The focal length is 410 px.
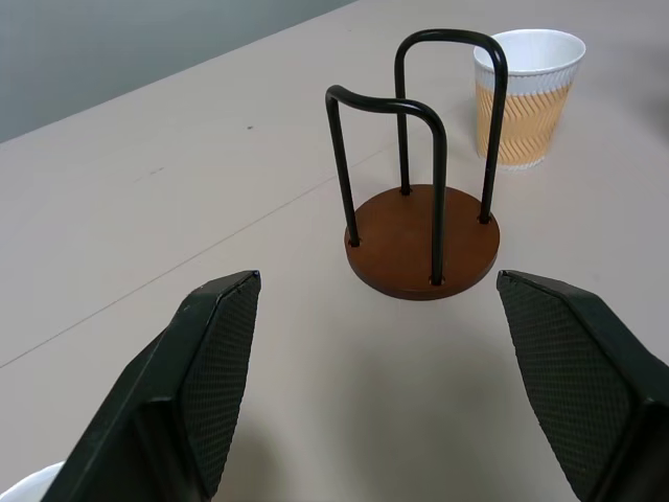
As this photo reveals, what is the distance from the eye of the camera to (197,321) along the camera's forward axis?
0.07m

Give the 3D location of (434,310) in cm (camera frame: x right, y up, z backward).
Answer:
(5.9, -3.4, -24.6)

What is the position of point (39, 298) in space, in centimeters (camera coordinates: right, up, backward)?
(-22.5, -3.5, -30.9)

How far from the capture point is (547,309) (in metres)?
0.08

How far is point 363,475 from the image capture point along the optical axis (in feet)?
0.61

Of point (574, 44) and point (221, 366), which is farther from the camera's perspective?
point (574, 44)

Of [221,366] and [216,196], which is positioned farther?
[216,196]

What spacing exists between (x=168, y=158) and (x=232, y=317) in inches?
15.18

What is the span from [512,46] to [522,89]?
0.07 m

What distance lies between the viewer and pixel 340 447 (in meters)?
0.20

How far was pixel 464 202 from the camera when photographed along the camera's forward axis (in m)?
0.29

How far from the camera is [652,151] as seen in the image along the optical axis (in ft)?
1.03

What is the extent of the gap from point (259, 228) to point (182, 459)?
26.5cm

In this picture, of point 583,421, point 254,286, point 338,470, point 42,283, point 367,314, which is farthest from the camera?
point 42,283

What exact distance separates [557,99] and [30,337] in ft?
1.32

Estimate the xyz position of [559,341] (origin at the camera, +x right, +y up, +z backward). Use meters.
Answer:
(0.042, -0.017, -0.077)

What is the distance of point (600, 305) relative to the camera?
73 millimetres

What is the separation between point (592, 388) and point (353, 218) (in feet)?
0.67

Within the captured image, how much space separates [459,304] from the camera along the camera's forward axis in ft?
0.80

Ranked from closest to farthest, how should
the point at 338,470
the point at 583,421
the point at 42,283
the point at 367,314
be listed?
the point at 583,421 → the point at 338,470 → the point at 367,314 → the point at 42,283

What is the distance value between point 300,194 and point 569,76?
209 mm

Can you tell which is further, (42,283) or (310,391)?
(42,283)

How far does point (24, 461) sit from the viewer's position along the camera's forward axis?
22.5cm
